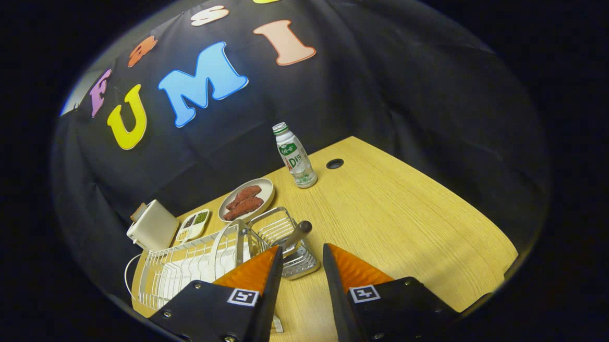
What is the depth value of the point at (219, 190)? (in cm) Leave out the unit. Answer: 67.3
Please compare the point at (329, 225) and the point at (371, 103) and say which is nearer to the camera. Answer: point at (329, 225)
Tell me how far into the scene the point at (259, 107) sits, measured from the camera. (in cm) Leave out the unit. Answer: 58.1
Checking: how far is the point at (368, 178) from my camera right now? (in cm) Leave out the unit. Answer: 39.1
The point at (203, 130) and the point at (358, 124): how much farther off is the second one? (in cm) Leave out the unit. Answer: 13.6
